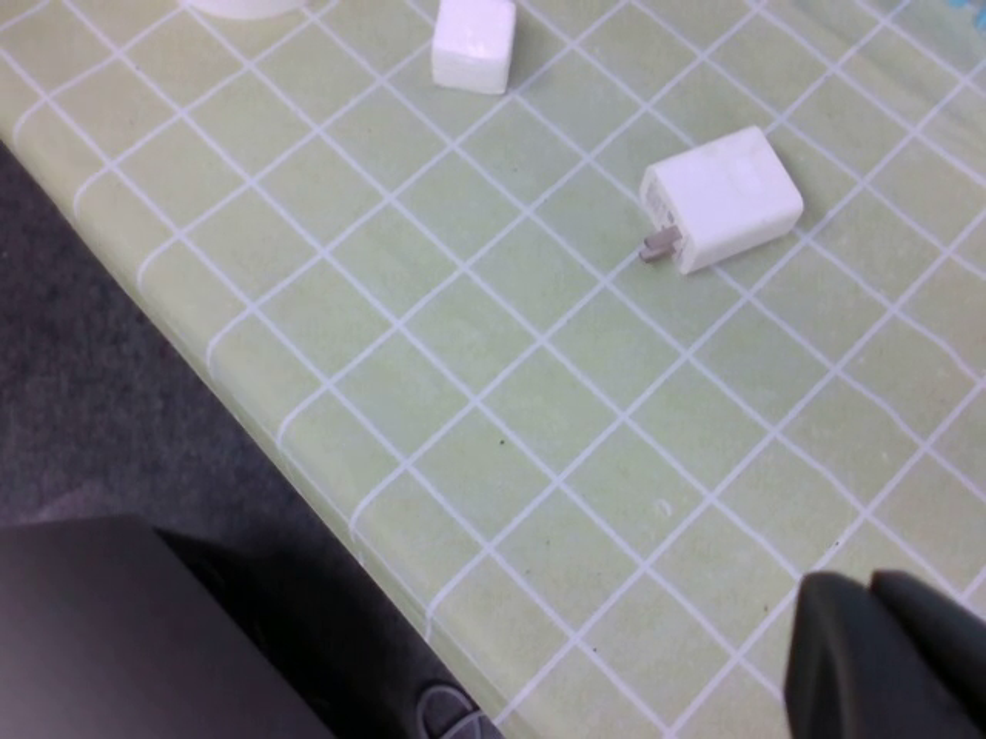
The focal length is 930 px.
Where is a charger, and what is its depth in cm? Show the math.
Position in the image: (724, 199)
Endpoints: (691, 150), (732, 254)
Apparent span = √((732 − 691)² + (254 − 150)²) = 112 px
Actual span ≈ 4.8 cm
Depth = focal length × actual span / apparent span = 930 × 4.8 / 112 = 39.9 cm
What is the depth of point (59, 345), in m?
1.098
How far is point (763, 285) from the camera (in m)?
0.406
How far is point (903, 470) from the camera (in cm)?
38.1
